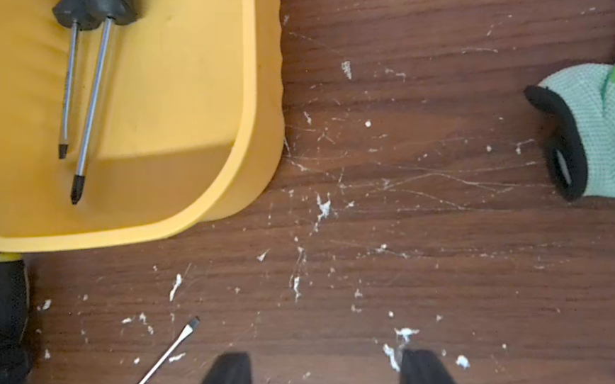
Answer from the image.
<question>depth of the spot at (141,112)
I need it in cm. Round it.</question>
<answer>28</answer>
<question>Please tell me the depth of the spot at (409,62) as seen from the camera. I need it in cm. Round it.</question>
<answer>24</answer>
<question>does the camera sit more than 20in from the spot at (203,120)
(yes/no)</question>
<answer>No.</answer>
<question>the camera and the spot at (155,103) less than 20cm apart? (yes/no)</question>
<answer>No.</answer>
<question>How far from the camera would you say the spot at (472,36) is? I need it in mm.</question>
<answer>228</answer>
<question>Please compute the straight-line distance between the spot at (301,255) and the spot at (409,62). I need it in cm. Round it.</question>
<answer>11</answer>
